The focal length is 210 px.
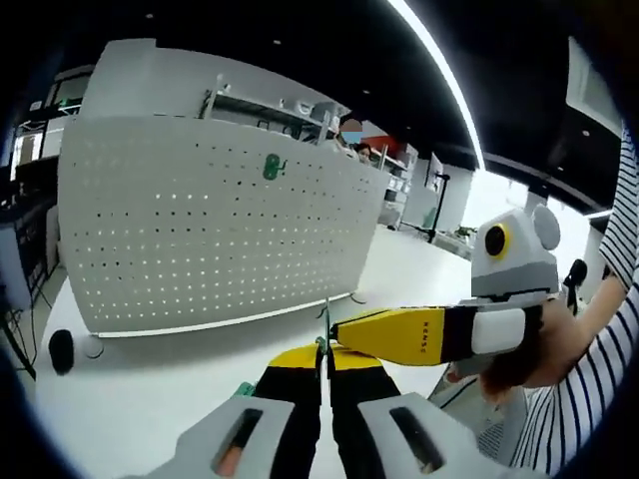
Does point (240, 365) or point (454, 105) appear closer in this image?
point (240, 365)

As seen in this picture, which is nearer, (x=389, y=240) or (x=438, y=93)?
(x=389, y=240)

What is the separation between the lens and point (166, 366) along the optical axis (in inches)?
9.23

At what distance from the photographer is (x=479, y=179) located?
407.6 cm

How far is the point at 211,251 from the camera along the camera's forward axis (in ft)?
1.042

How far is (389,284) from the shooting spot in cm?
76.5

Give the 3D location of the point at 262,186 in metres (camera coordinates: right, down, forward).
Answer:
(-0.100, -0.099, 0.333)

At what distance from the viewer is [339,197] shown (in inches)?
17.95

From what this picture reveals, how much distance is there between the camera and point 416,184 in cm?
477.0

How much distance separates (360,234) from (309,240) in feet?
0.557

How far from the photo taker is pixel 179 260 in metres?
0.284

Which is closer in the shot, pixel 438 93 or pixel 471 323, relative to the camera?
pixel 471 323

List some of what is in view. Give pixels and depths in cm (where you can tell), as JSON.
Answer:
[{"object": "striped sleeve", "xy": [623, 232]}, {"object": "thin metal hook", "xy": [326, 321]}, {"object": "black mouse", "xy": [60, 349]}, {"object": "white pegboard", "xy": [200, 230], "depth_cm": 29.2}]

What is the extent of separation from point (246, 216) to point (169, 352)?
11.21 inches

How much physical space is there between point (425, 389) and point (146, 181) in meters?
0.596

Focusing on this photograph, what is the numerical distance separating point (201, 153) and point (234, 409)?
0.310 meters

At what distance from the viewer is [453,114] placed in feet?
8.548

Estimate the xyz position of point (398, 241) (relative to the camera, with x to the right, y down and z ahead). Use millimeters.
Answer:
(589, -29, 1550)
